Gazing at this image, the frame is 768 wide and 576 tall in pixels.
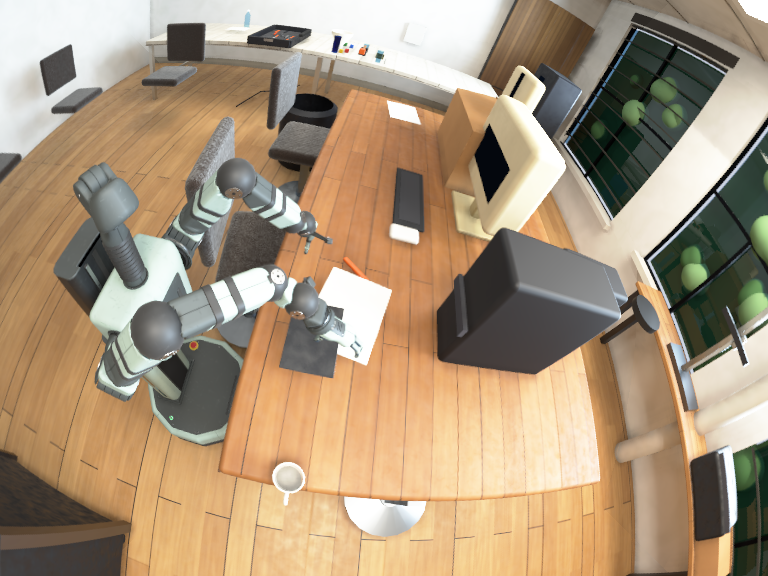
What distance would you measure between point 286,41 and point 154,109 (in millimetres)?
1840

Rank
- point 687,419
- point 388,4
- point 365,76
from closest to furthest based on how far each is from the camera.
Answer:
point 687,419 → point 388,4 → point 365,76

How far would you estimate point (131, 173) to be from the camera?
2.13m

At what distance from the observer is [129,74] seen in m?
3.17

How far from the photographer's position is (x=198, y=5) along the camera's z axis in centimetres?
291.9

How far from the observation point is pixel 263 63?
385.9 centimetres

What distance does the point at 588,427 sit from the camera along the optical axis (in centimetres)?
107.3

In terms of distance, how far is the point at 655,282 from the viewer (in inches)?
85.56

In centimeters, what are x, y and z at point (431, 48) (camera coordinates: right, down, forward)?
(67.1, -338.6, 365.3)

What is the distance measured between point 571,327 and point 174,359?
1450 millimetres

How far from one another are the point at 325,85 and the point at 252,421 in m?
4.58

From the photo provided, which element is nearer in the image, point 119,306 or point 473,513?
point 119,306

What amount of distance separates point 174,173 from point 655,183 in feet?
14.40

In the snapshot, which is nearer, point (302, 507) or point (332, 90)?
point (302, 507)

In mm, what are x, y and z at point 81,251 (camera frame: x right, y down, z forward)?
(-687, -83, 501)

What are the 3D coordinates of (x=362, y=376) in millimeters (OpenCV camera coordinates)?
(-67, 274, 973)

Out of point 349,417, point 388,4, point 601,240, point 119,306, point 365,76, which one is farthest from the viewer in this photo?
point 365,76

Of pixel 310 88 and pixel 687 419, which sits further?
pixel 310 88

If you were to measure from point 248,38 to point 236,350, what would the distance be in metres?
2.98

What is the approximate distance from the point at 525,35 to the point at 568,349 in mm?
4411

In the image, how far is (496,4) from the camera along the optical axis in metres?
2.96

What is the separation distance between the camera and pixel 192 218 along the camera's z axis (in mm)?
666

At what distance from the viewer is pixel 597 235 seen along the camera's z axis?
2964 mm
